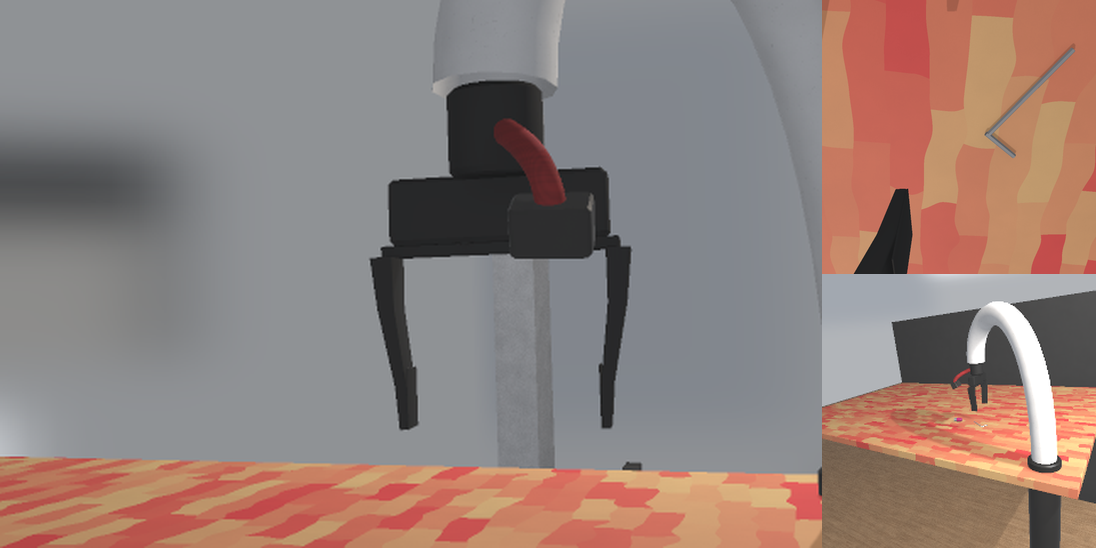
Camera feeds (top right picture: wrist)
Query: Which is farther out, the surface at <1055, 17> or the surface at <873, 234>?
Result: surface at <873, 234>
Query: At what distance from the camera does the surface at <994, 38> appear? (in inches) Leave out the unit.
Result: 6.2
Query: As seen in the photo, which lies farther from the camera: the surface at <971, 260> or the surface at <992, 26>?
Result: surface at <971, 260>
